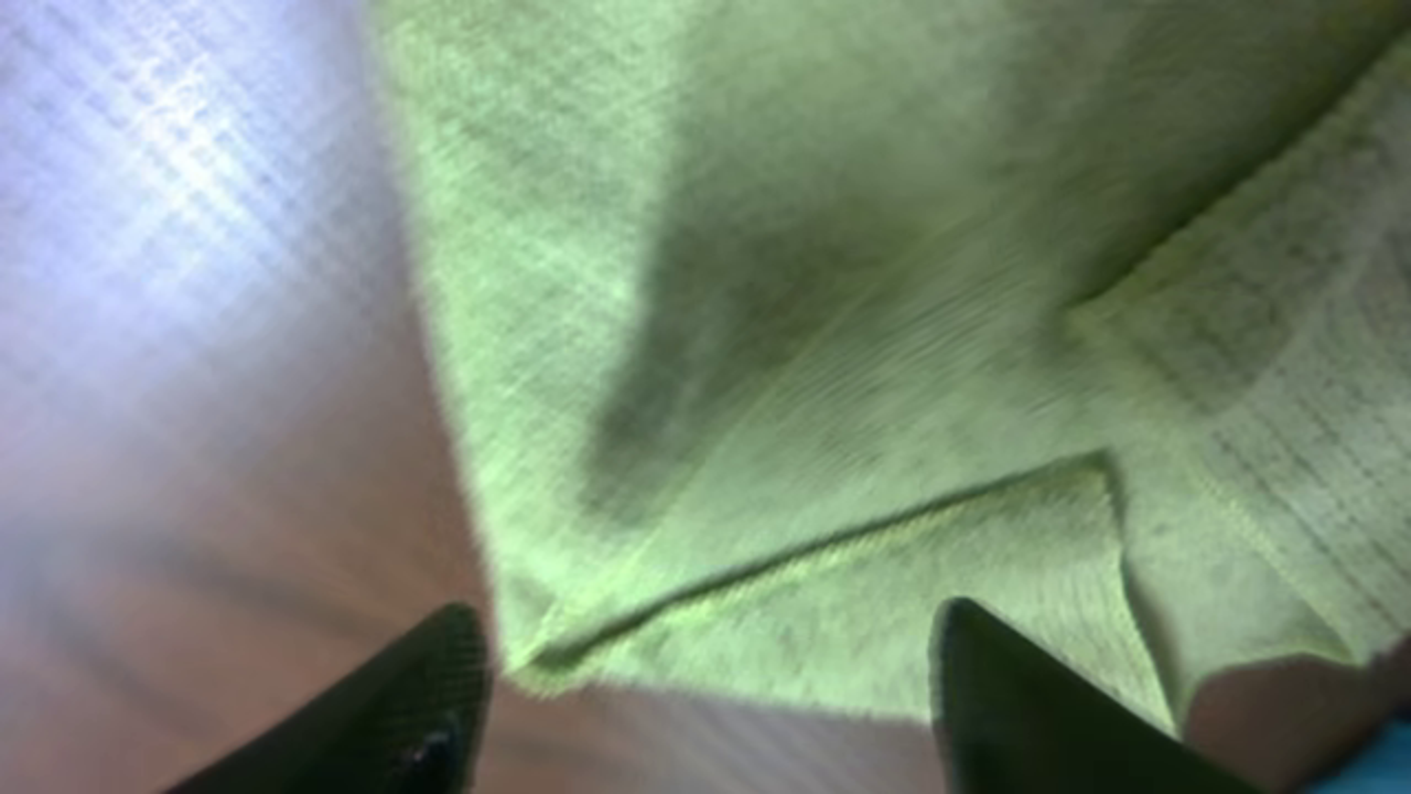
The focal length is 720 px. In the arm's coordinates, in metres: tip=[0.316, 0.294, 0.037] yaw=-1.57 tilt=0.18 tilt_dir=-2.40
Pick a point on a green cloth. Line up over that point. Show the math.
Green cloth: pixel (860, 376)
Going straight down, the gripper lands at: (668, 444)
Gap right in the picture ≈ 0.036 m
Gap up in the picture ≈ 0.013 m
Picture right, in the arm's axes = (cos(yaw), sin(yaw)) = (cos(-1.57), sin(-1.57)) = (0.001, -1.000)
Picture up, in the arm's axes = (-sin(yaw), cos(yaw)) = (1.000, 0.001)
Move = gap right × picture right + gap up × picture up = 0.036 × (0.001, -1.000) + 0.013 × (1.000, 0.001) = (0.013, -0.036) m
Target = tip + move = (0.316, 0.294) + (0.013, -0.036) = (0.329, 0.258) m
Distance to move = √(0.013² + (-0.036)²) = 0.038 m
Lined up before the move (within 0.02 m)? 0.038 ≥ 0.02, so no
